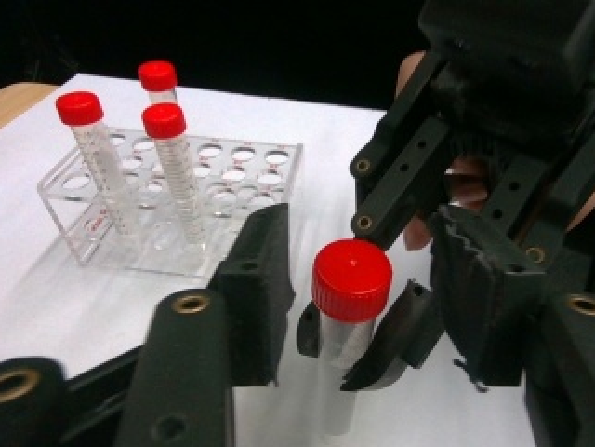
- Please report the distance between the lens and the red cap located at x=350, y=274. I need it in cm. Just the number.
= 10.3
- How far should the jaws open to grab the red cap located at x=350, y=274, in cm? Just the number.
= 1.9
